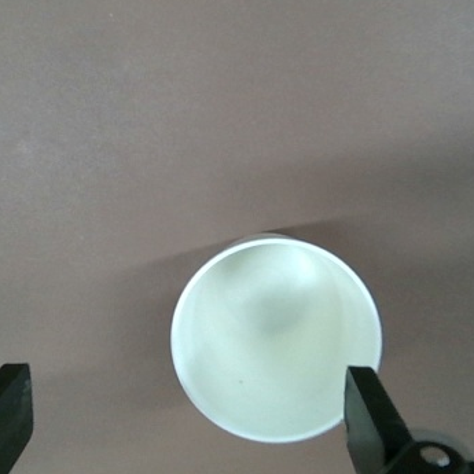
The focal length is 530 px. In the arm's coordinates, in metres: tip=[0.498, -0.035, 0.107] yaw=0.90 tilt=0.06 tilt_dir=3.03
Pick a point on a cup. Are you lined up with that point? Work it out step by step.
Cup: pixel (274, 319)
Where the gripper would land: (202, 336)
Offset right in the picture ≈ 0.033 m
Offset up in the picture ≈ -0.007 m (as if seen from straight overhead; perspective puts the point's pixel above the landing spot)
Picture right, in the arm's axes = (cos(yaw), sin(yaw)) = (cos(0.90), sin(0.90)) = (0.622, 0.783)
Picture up, in the arm's axes = (-sin(yaw), cos(yaw)) = (-0.783, 0.622)
Move = offset right × picture right + offset up × picture up = 0.033 × (0.622, 0.783) + (-0.007) × (-0.783, 0.622) = (0.026, 0.021) m
Goal = tip + move = (0.498, -0.035) + (0.026, 0.021) = (0.524, -0.014) m
Distance to move = √(0.026² + 0.021²) = 0.033 m
Lined up (within 0.02 m)? 0.033 ≥ 0.02, so no
